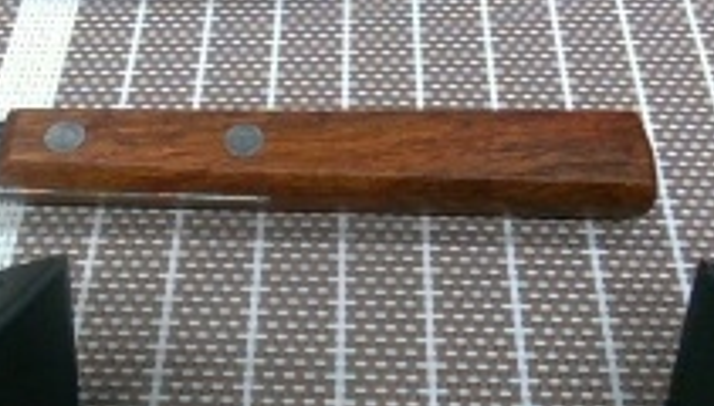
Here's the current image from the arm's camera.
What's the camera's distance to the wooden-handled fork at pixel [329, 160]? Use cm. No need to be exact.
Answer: It's 11 cm away.
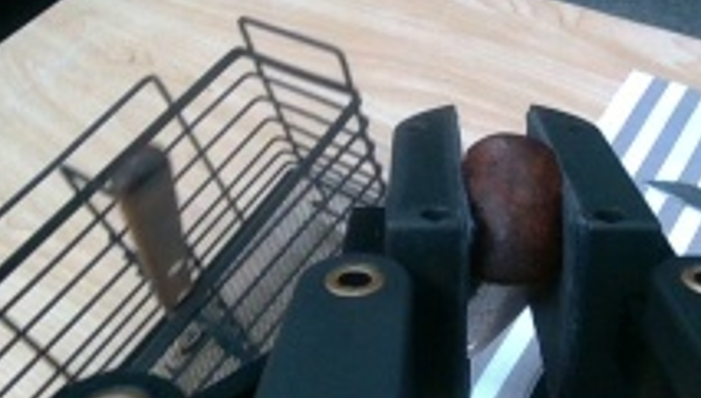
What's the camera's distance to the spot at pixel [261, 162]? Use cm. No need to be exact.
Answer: It's 48 cm away.
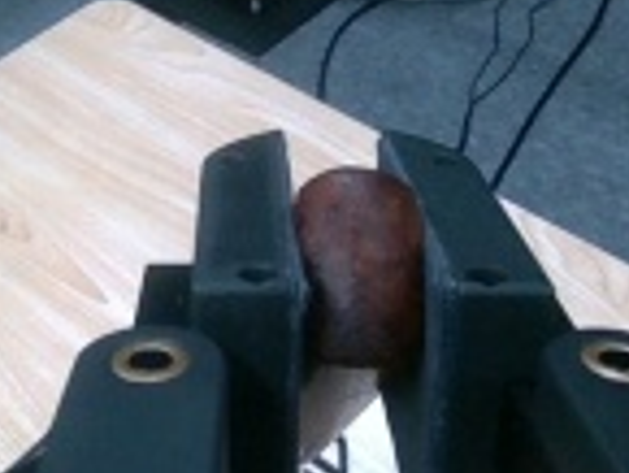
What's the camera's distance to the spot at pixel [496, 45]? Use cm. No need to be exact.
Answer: It's 157 cm away.
